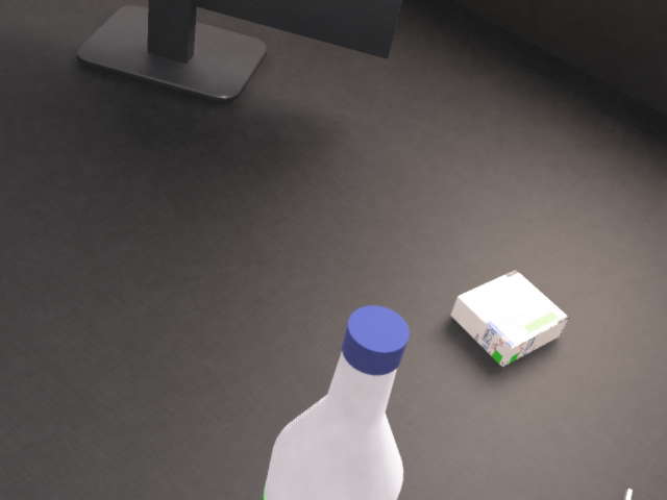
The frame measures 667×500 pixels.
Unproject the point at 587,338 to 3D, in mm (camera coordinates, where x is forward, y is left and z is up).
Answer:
(860, -260, -90)

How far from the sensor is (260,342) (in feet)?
2.565

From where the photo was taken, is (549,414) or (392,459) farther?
(549,414)

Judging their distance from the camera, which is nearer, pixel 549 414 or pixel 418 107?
pixel 549 414

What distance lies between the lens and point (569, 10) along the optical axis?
4.181 feet

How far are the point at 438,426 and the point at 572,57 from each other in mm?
772

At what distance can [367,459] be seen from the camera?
0.440 meters

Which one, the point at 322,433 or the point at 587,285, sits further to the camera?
the point at 587,285

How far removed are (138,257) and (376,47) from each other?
1.379ft

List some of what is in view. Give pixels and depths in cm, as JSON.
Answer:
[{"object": "box", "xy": [509, 317], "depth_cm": 82.1}, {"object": "monitor", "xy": [224, 51], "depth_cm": 114.1}]

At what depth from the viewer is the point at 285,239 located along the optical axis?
894 millimetres

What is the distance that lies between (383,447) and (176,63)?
2.545 ft

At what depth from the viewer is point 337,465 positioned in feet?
1.439

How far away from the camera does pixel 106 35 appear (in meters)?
1.120

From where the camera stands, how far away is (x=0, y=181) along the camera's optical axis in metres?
0.886

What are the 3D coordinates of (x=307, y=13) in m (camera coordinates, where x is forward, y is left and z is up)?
(1.045, 0.032, 0.295)

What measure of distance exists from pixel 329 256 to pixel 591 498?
0.347m

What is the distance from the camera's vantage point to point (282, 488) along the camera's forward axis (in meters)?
0.458
